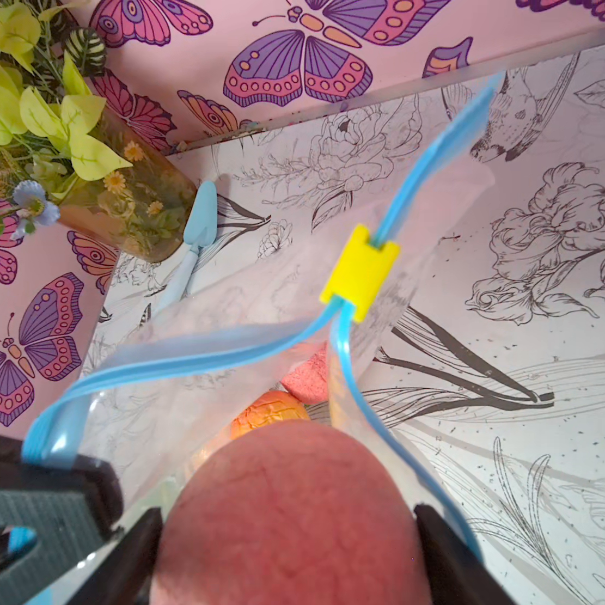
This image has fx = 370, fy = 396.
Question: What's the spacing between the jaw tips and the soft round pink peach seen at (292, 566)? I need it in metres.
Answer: 0.033 m

